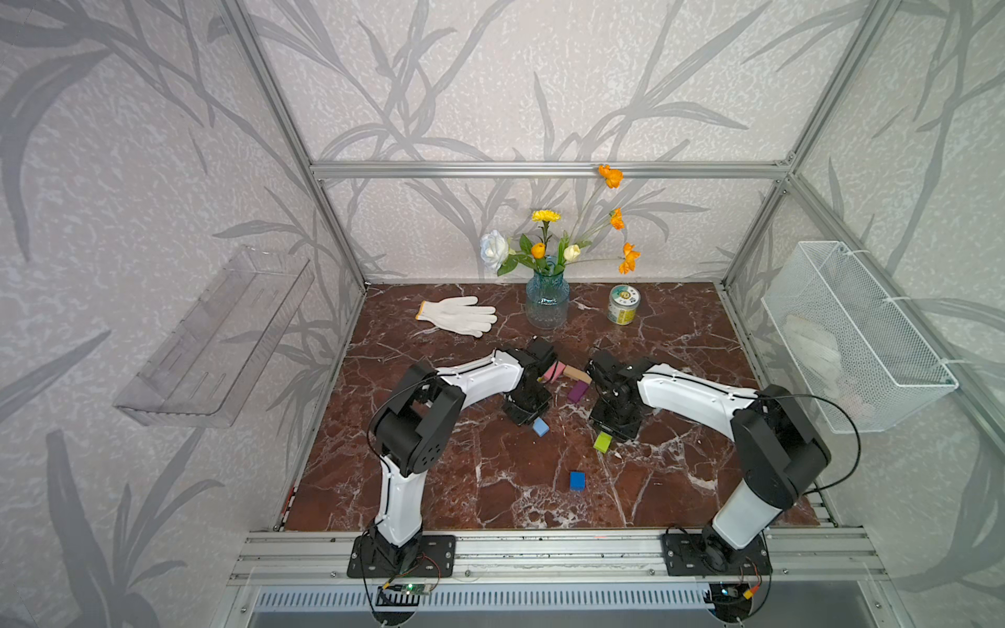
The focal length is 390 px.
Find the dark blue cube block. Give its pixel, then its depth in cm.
(578, 481), 84.7 cm
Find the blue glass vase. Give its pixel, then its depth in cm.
(548, 296), 103.4 cm
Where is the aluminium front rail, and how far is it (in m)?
(482, 554), 0.765 m
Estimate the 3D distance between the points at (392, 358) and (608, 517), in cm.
66.8
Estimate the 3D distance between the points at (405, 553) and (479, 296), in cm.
71.9
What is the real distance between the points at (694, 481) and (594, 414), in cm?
27.9
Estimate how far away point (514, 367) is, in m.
0.671
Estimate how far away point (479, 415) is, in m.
0.948
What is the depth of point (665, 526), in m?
0.790
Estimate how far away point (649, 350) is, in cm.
106.8
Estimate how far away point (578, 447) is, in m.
0.894
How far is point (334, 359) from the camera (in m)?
1.107
